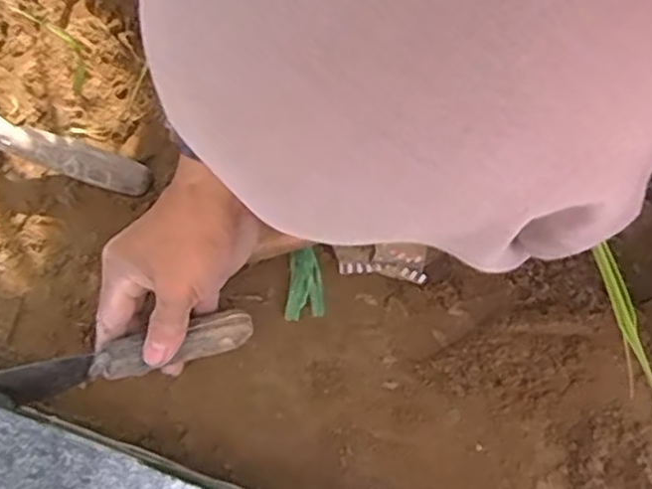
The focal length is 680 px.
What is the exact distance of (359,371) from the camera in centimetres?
50.8

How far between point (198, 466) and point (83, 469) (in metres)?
0.11

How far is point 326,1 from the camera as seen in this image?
10.6cm

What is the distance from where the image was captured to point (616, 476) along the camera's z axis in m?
0.47

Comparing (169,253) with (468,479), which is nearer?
(169,253)

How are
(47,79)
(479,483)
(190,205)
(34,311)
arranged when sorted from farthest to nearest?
1. (47,79)
2. (34,311)
3. (479,483)
4. (190,205)

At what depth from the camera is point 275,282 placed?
0.53 metres

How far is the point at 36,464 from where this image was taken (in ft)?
1.32

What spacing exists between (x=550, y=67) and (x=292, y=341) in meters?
0.44

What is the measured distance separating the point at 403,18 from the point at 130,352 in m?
0.37

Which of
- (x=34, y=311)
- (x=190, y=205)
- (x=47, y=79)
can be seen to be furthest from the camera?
(x=47, y=79)

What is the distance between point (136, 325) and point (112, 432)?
10.3 cm

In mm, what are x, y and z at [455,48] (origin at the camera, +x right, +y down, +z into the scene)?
(19, -29, 99)

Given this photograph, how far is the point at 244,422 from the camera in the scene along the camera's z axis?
502mm

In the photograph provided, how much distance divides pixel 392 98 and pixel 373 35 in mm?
10

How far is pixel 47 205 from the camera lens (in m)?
0.56

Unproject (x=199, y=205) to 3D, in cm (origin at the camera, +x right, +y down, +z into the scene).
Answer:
(-7.4, -2.3, 39.4)

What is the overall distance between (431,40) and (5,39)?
601 mm

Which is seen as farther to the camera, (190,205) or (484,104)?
(190,205)

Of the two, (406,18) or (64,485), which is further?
(64,485)

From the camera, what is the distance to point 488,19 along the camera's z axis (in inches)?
3.81

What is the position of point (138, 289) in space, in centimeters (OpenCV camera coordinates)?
(-12.0, 2.9, 43.2)

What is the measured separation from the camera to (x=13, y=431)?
0.41 metres
